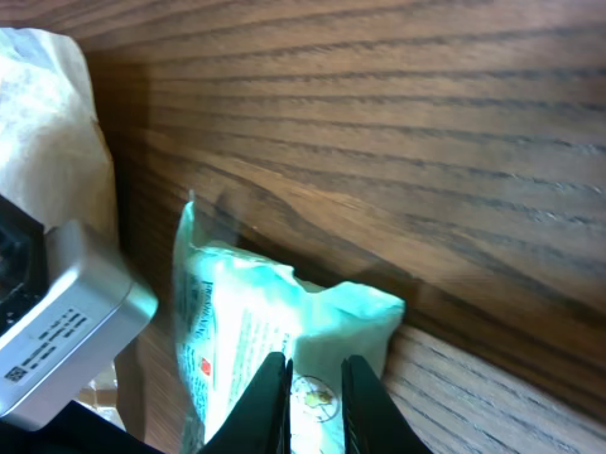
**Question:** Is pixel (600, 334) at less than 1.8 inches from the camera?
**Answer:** Nope.

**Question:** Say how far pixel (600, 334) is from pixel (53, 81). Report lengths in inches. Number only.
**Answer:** 8

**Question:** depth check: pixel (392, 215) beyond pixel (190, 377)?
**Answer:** Nope.

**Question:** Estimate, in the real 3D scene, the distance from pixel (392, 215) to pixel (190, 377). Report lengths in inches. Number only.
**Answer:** 3

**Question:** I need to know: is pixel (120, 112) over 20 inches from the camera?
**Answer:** Nope.

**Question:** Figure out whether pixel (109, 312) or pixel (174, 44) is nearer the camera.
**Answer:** pixel (109, 312)

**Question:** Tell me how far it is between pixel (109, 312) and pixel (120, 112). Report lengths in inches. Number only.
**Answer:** 4

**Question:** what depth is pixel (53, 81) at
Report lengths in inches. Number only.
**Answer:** 7

